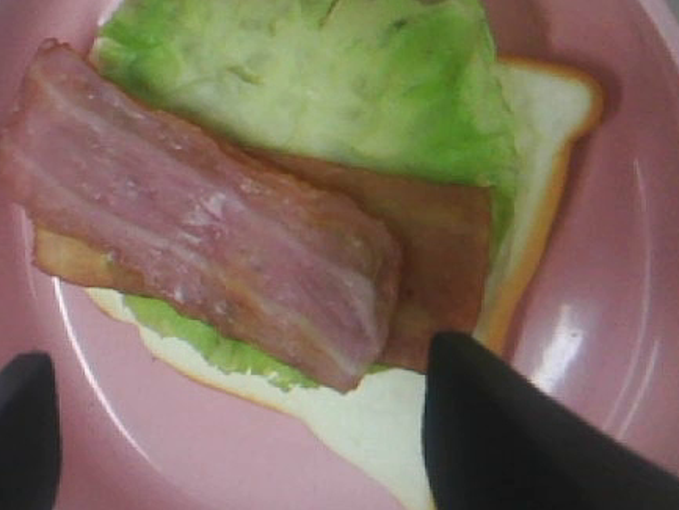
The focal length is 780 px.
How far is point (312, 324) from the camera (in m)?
0.179
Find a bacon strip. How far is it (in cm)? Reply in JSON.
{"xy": [268, 256], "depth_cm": 18.5}
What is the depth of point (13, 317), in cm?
24.6
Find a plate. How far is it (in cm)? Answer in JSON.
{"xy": [203, 491], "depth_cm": 23.2}
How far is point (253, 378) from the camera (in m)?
0.200
